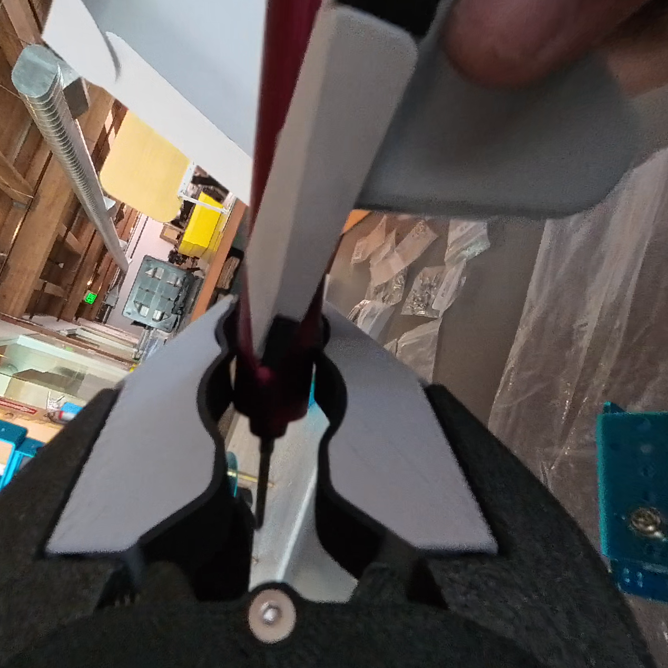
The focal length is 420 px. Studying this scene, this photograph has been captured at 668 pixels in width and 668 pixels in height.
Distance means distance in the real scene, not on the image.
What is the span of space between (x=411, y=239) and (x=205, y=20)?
354 mm

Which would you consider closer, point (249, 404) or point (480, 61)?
point (480, 61)

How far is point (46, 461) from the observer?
69mm

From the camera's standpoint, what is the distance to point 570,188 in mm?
78

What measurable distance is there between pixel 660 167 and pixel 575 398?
0.109 meters

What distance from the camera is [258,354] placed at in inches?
3.74

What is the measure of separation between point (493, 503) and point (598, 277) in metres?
0.178

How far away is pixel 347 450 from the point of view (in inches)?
3.13

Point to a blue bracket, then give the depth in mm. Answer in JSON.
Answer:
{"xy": [648, 492], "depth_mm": 134}

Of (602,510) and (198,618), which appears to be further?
(602,510)

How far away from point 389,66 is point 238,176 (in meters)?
0.440

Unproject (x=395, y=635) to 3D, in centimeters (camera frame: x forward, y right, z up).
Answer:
(5.1, 0.7, -3.5)

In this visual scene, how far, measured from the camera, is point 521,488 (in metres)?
0.077

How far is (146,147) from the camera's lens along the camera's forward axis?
1.166 metres

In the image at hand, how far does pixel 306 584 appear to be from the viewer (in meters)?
0.316

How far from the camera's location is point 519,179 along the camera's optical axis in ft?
0.252

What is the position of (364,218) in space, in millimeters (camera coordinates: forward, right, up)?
(493, 29, 130)
